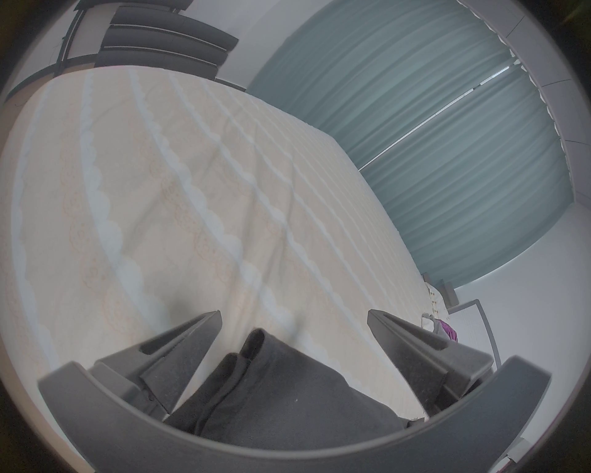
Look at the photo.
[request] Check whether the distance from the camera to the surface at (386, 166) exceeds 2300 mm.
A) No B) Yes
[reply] A
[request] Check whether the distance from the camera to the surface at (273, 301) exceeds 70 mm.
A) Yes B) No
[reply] A
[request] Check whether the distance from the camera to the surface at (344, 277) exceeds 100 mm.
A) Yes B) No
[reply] A
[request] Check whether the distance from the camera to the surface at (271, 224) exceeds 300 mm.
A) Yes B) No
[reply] B
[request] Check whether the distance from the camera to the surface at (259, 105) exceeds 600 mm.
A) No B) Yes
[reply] A
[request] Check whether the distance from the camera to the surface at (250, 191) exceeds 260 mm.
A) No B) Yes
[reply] A
